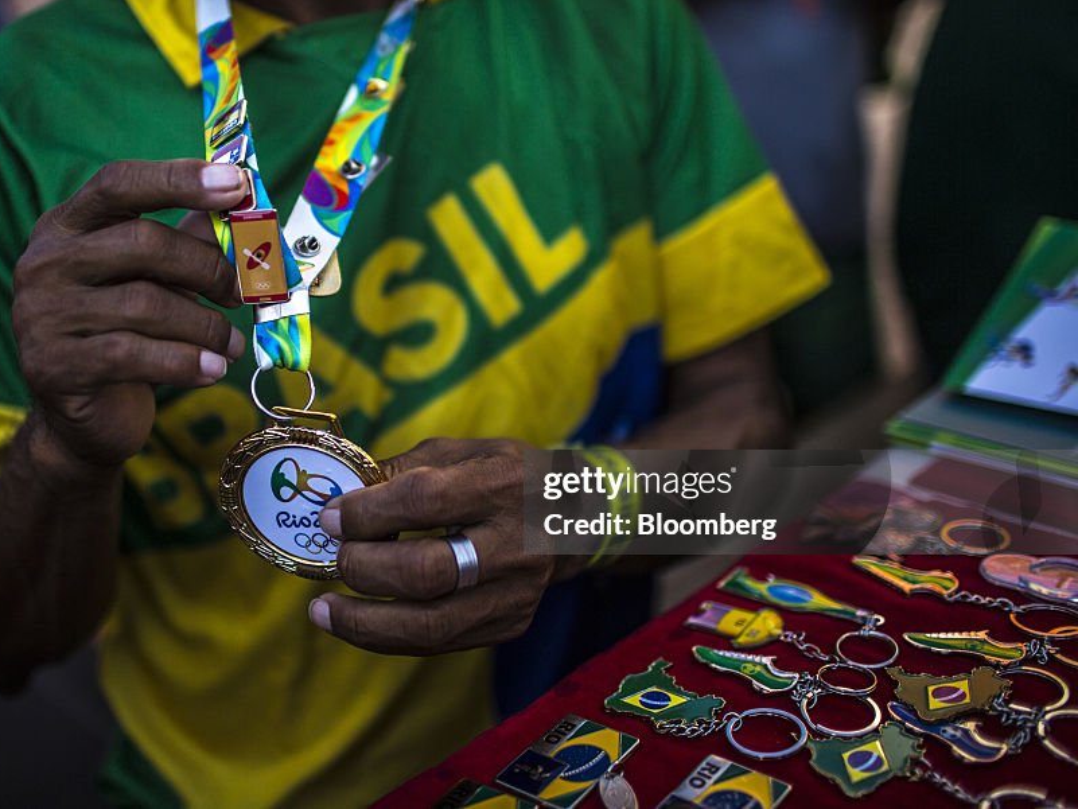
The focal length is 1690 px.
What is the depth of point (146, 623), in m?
0.87
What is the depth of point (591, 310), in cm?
84.3
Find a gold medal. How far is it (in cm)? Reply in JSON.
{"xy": [292, 487], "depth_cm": 68.2}
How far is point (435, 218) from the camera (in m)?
0.82
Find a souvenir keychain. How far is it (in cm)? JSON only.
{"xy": [771, 631], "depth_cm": 69.1}
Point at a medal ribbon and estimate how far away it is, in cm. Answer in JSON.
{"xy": [330, 162], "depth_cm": 72.5}
